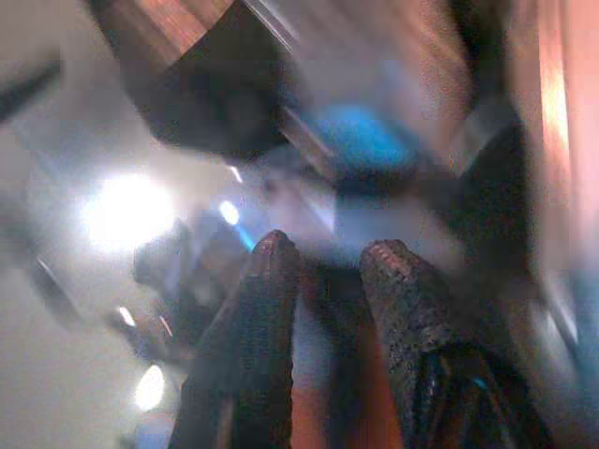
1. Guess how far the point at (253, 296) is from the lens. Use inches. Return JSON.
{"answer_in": 2.8}
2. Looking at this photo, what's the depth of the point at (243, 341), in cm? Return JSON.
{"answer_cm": 6.4}
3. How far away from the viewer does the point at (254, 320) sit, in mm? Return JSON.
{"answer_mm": 68}
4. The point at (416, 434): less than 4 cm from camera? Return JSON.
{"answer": false}
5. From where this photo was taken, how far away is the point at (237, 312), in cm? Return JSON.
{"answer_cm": 6.8}
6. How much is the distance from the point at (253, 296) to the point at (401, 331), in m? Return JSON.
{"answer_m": 0.029}
